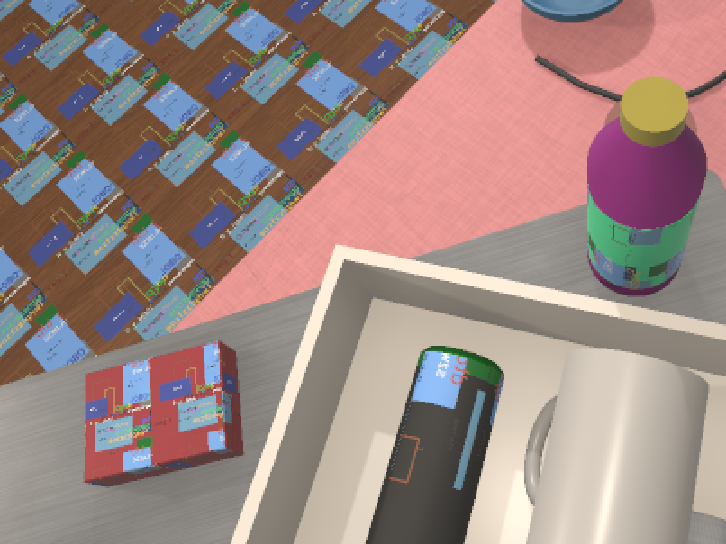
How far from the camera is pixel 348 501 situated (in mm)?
500

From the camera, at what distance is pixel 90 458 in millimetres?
526

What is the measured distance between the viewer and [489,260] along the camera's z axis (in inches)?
21.02

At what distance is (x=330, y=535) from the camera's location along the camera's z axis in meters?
0.496

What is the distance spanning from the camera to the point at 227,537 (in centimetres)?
51.6

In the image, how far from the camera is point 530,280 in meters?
0.521
